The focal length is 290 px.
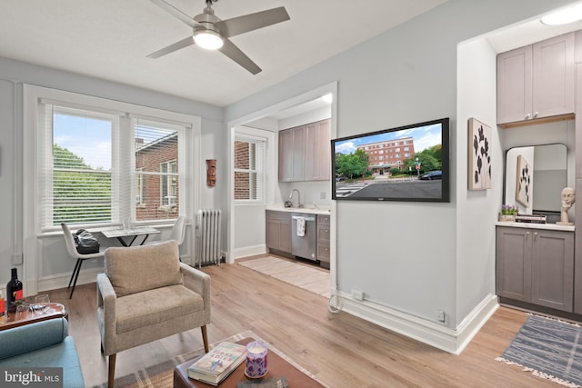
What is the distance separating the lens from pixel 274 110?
4.20 meters

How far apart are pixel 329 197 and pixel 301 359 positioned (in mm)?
3472

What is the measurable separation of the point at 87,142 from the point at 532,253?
5.65 m

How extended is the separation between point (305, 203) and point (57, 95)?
167 inches

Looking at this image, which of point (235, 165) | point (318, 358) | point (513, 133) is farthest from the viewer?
point (235, 165)

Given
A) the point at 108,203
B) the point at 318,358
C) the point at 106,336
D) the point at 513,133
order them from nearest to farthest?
the point at 106,336 < the point at 318,358 < the point at 513,133 < the point at 108,203

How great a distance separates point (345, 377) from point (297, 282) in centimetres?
210

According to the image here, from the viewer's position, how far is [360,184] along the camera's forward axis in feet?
9.89

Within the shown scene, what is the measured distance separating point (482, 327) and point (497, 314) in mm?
462

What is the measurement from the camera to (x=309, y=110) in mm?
5484

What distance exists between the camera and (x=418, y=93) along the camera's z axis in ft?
8.43

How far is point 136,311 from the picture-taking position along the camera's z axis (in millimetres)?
2004

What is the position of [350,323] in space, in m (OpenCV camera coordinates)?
(0.58, 1.27, 2.83)

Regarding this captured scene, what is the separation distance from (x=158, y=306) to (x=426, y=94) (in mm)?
2734

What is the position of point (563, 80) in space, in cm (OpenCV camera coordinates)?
(270, -113, 289)

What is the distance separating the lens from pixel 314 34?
287 centimetres

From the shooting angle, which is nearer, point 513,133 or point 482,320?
point 482,320

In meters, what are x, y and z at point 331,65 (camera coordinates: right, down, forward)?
(0.46, -1.47, 3.34)

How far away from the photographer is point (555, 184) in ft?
10.5

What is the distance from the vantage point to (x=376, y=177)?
9.43 ft

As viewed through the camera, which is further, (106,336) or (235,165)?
(235,165)

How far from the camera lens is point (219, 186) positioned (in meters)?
5.34

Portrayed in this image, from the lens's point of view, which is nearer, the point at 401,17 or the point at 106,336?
the point at 106,336
